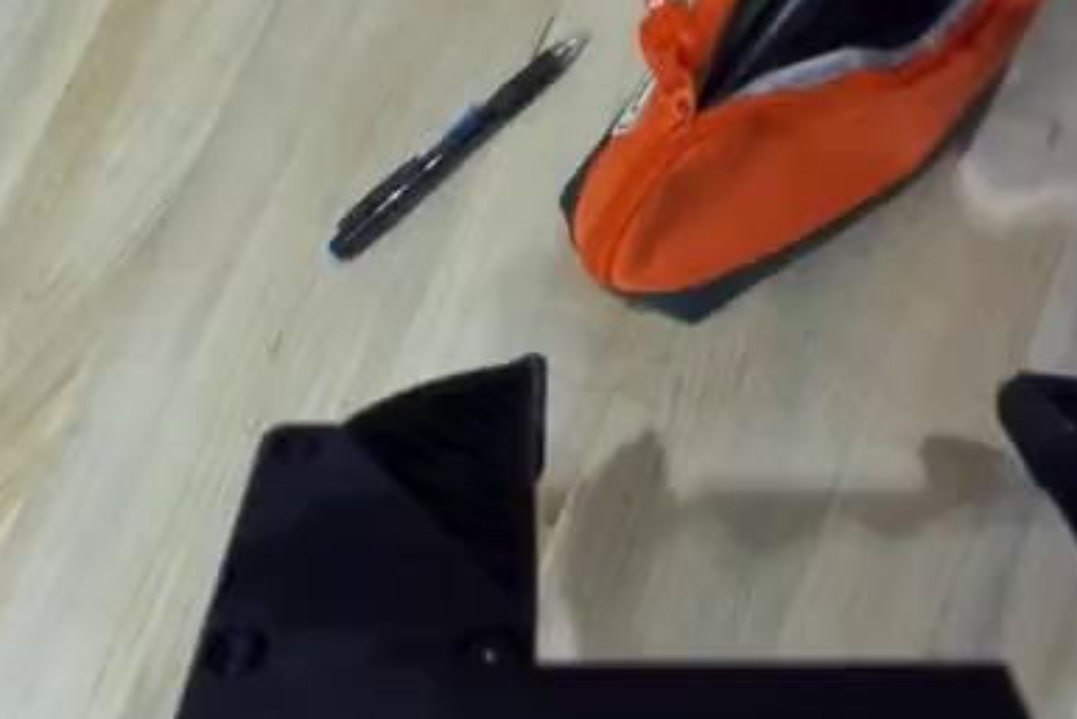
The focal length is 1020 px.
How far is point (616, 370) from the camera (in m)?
0.40
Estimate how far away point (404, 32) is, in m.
0.47
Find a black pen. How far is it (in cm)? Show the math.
Location: (395, 197)
Opposite edges: (331, 252), (577, 36)
Apparent size = √((577 - 331)² + (252 - 36)²) = 327 px
Physical size ≈ 14.1 cm
Distance = focal length · physical size / apparent size = 1020 · 14.1 / 327 = 44.0 cm
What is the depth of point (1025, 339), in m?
0.37
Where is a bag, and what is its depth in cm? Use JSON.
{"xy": [837, 48], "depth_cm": 32.8}
